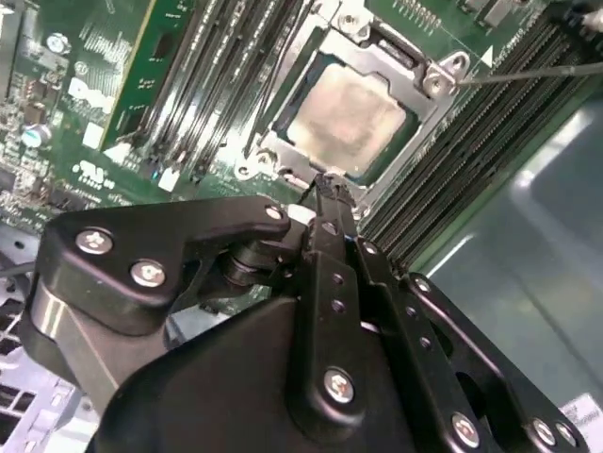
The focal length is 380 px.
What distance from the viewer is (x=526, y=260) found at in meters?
0.165

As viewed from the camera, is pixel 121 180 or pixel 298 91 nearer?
pixel 298 91

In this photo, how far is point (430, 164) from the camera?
185 millimetres

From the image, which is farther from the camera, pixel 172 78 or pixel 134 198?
pixel 134 198

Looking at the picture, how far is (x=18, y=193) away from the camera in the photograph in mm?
191

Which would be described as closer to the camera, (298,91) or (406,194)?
(298,91)

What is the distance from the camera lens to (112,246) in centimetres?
7.0

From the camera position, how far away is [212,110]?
168 mm

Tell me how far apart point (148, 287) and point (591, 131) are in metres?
0.198

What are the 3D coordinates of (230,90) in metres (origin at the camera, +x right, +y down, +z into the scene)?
(-0.030, -0.059, 0.164)

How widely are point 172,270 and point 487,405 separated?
0.267 feet

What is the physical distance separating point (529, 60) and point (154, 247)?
0.172 m

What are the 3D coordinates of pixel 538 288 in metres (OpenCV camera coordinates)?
(0.099, 0.026, 0.154)

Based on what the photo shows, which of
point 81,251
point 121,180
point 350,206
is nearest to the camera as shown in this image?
point 81,251

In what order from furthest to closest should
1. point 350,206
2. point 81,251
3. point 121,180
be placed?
point 121,180
point 350,206
point 81,251

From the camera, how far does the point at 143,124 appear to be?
0.165m

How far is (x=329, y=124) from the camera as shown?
0.167m

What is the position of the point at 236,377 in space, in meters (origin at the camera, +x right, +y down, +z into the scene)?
(-0.011, 0.026, 0.063)

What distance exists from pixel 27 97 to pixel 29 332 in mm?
136

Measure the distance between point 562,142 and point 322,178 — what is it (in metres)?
0.118

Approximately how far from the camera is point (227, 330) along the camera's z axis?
7.1cm

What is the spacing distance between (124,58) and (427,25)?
0.420 ft

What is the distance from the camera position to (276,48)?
0.156m
